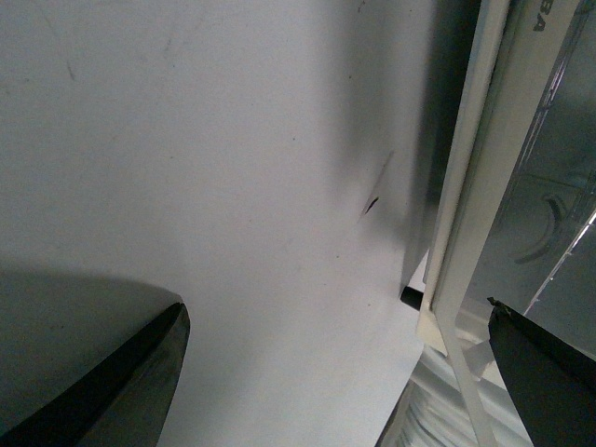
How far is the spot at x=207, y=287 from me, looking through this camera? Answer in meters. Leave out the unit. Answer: 0.104
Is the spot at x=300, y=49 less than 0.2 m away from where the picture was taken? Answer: Yes.
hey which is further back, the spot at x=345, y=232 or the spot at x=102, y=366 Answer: spot at x=345, y=232
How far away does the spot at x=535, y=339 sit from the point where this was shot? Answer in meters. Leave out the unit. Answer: 0.083
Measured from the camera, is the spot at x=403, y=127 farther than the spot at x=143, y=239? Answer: Yes.
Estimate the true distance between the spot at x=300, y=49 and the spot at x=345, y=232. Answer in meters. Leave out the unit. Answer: 0.093
